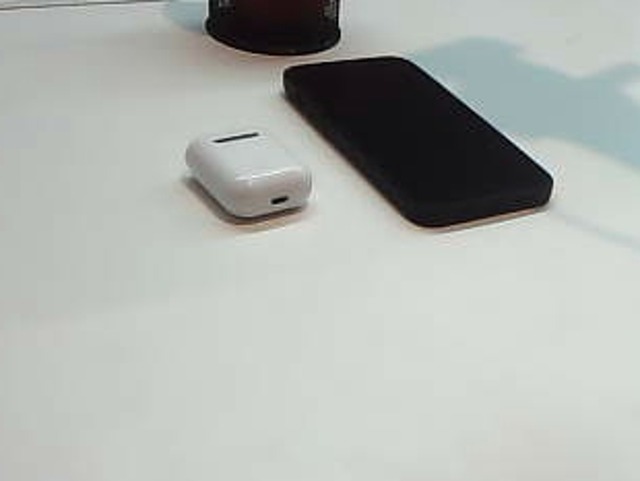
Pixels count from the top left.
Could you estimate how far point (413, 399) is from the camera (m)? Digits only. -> 0.322
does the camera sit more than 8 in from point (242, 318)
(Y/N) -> Y
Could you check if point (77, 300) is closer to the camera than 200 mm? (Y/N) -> N
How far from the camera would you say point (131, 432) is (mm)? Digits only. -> 305
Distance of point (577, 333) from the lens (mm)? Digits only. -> 356
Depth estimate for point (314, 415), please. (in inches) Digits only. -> 12.3
